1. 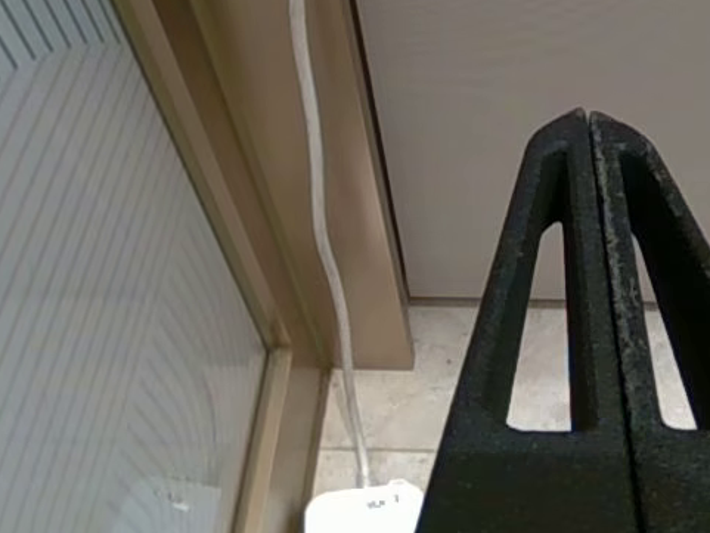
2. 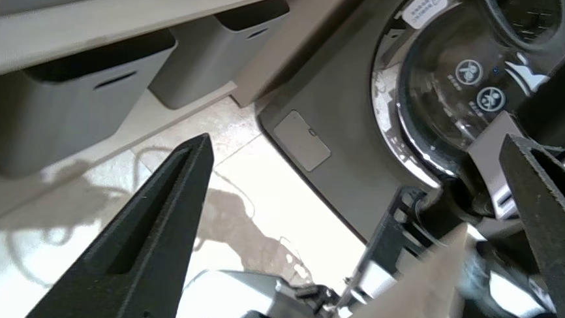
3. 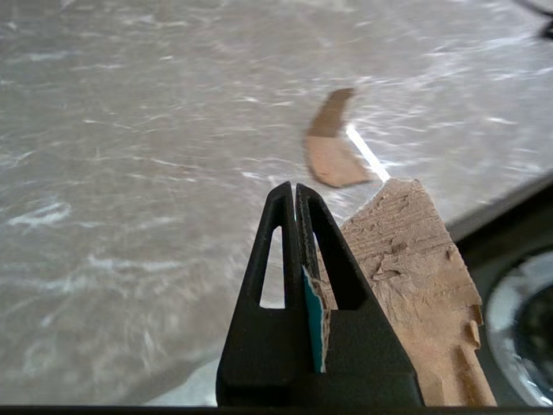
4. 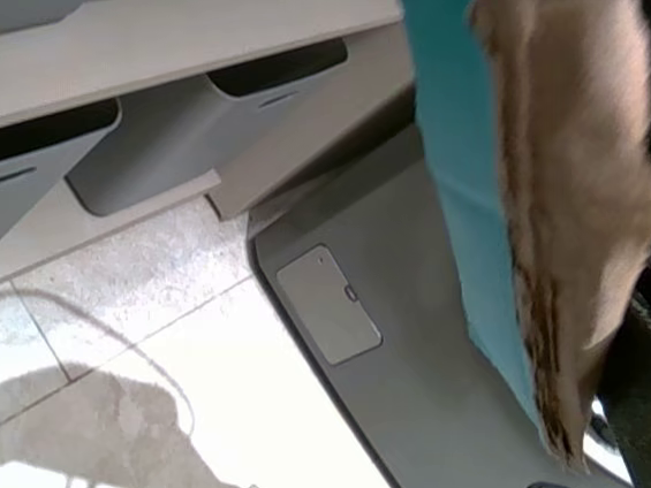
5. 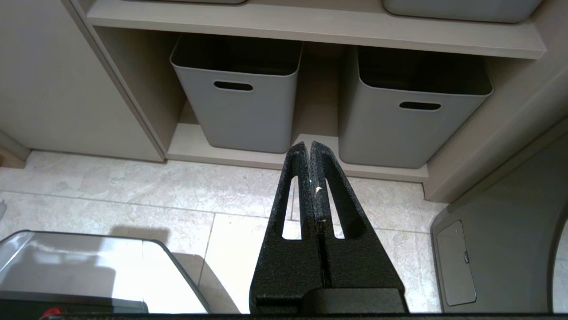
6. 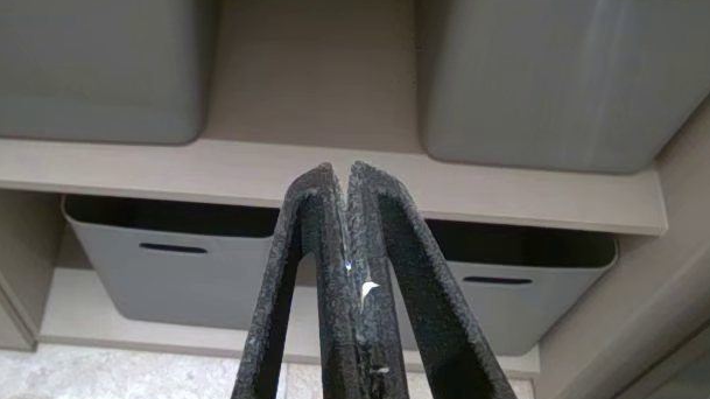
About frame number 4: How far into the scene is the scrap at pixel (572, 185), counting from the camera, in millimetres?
96

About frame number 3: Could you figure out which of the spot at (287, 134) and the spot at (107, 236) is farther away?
spot at (287, 134)

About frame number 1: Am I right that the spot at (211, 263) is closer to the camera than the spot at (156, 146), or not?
No

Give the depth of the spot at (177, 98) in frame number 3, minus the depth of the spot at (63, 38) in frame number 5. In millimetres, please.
-105

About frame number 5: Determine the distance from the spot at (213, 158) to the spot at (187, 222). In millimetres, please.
187

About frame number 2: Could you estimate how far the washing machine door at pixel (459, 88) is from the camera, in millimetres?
875

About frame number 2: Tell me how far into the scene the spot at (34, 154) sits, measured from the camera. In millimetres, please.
729

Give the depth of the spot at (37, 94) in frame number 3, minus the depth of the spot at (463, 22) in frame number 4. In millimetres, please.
222

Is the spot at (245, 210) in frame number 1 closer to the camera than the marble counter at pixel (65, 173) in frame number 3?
No

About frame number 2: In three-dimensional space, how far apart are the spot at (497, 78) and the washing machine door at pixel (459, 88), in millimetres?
79

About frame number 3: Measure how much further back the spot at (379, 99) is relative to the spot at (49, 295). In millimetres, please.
238

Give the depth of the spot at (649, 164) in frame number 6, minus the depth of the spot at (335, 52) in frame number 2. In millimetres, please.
-216

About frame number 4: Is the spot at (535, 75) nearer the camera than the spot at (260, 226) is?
Yes

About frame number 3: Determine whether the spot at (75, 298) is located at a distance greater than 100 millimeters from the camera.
Yes

